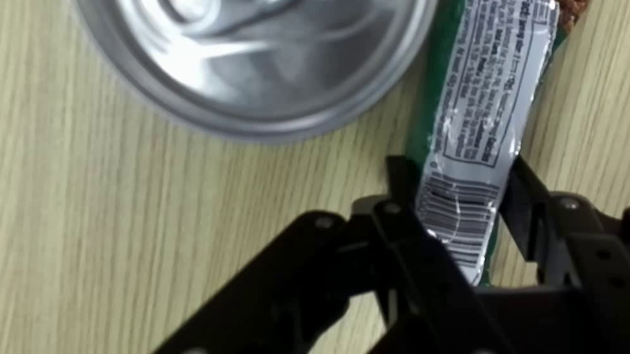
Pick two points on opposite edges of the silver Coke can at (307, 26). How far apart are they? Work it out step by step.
Physical size: about 5.1 cm
Endpoints: (87, 26), (429, 26)
Size in the image = 429 - 87 = 342 px
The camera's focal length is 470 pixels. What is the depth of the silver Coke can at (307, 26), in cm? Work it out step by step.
Distance = focal length * physical size / size in the image = 470 * 5.1 / 342 = 7.0 cm
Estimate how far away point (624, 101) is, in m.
0.181
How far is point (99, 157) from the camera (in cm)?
17.7
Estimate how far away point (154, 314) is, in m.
0.191
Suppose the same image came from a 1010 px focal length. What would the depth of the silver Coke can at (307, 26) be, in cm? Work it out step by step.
Distance = focal length * physical size / size in the image = 1010 * 5.1 / 342 = 15.1 cm
